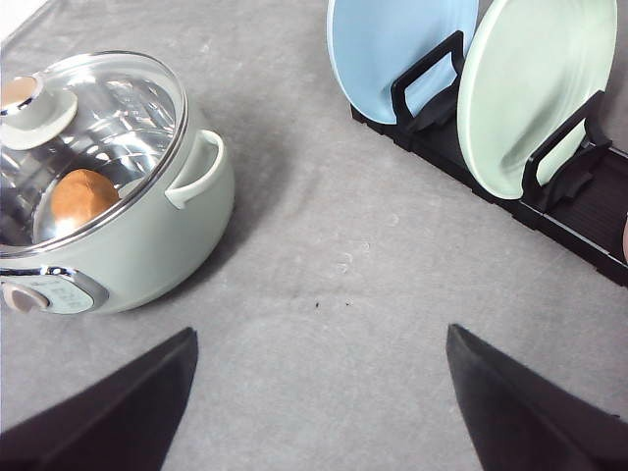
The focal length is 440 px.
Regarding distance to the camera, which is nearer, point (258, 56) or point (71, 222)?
point (71, 222)

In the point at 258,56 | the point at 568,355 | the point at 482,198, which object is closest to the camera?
the point at 568,355

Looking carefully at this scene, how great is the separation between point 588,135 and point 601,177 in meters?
0.042

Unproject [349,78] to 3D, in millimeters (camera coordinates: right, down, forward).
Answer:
(27, -156, 445)

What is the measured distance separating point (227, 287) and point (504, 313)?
262 millimetres

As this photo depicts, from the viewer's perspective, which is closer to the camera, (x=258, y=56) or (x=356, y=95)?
(x=356, y=95)

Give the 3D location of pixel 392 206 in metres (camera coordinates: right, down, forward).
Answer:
(0.073, -0.029, 0.467)

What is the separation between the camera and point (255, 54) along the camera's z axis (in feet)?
2.155

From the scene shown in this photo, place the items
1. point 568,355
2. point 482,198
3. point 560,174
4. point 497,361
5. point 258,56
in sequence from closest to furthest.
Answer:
point 497,361 → point 568,355 → point 560,174 → point 482,198 → point 258,56

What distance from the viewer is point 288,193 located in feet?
1.649

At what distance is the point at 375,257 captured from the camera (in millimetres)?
437

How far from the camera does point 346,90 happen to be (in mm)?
443

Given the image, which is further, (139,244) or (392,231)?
(392,231)

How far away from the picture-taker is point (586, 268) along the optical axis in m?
0.394

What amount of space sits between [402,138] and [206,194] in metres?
0.227

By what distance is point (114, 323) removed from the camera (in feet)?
1.488

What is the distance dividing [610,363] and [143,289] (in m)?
0.400

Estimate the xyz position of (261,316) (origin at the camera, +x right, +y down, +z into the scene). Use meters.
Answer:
(-0.058, 0.079, 0.424)

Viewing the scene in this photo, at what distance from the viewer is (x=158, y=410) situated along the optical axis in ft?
0.324

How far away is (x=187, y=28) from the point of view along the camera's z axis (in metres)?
0.728

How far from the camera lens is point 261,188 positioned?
51.4 cm

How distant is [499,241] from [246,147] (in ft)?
1.040
